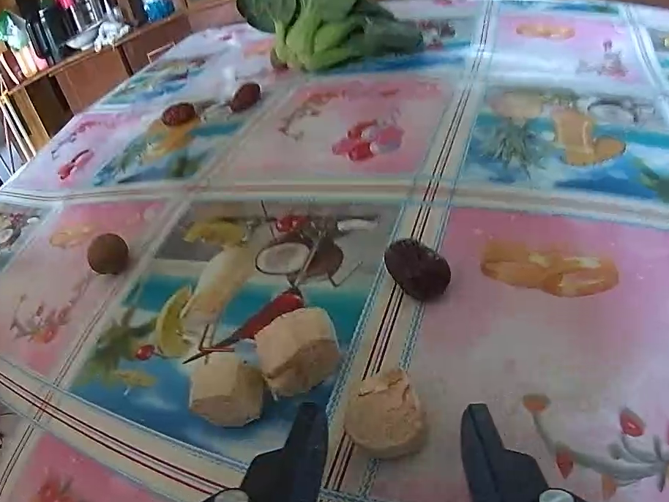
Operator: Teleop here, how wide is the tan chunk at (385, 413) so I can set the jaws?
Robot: 0.8 inches
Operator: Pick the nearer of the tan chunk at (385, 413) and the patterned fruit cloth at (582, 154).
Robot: the tan chunk
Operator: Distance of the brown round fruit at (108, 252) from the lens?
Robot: 7.7 inches
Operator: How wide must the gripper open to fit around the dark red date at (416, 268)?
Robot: 0.7 inches
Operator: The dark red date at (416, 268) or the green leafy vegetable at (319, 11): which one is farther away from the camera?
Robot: the green leafy vegetable
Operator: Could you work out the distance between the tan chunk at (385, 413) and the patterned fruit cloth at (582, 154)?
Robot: 6.9 inches
